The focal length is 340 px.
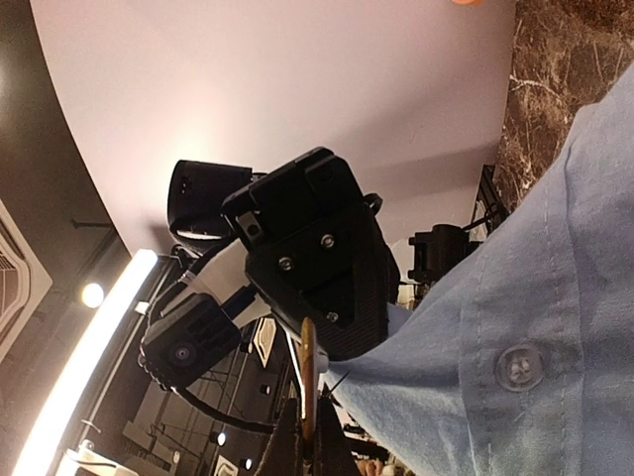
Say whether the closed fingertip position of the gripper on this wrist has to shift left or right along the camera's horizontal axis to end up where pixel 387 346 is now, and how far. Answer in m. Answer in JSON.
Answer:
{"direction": "right", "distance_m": 0.024}

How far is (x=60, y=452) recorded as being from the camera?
42.9 cm

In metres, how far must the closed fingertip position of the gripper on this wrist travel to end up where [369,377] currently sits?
0.021

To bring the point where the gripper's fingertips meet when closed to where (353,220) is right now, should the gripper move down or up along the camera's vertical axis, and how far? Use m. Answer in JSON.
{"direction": "up", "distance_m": 0.060}

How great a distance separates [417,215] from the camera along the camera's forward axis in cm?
68.6

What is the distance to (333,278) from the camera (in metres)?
0.156

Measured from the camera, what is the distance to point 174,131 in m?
0.642

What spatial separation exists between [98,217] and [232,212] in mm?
3397

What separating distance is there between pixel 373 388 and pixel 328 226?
0.080 meters

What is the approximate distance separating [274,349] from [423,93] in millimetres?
5618

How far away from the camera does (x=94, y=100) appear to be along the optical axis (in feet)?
1.996

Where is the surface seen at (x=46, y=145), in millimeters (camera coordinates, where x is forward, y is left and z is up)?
(2101, 2107, 752)

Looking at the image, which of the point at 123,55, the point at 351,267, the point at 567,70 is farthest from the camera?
the point at 123,55

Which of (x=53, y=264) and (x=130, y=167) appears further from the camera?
(x=53, y=264)

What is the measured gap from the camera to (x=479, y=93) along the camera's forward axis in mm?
486

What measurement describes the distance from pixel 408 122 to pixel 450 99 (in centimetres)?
8.5

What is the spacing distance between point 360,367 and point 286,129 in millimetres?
565

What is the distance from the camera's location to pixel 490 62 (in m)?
0.445

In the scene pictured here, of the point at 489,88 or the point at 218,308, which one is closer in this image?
the point at 218,308

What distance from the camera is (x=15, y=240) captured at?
1370 millimetres

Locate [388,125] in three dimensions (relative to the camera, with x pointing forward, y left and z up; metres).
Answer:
(0.567, -0.143, 0.200)

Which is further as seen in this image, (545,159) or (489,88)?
(489,88)

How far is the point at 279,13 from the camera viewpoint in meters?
0.465

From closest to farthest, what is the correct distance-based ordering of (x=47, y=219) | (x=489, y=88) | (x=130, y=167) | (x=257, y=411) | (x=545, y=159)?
(x=545, y=159) → (x=489, y=88) → (x=130, y=167) → (x=47, y=219) → (x=257, y=411)

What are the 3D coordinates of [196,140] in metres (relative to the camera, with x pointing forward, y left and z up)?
(0.652, 0.228, 0.201)

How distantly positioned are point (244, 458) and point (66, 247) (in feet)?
12.160

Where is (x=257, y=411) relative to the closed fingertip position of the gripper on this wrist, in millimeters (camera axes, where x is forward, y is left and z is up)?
(4621, 776, -2584)
